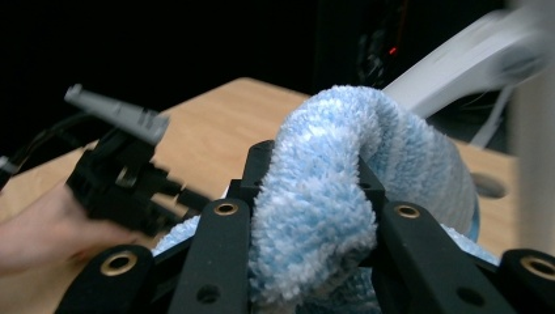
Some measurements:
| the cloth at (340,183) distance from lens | 7.2 cm. |
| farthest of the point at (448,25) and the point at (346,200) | The point at (448,25). |
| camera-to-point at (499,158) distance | 40.1 cm. |
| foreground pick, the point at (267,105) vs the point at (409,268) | The point at (409,268). |
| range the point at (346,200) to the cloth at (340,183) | 0.5 cm. |
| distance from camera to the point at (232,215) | 7.1 cm. |
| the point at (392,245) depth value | 6.5 cm. |
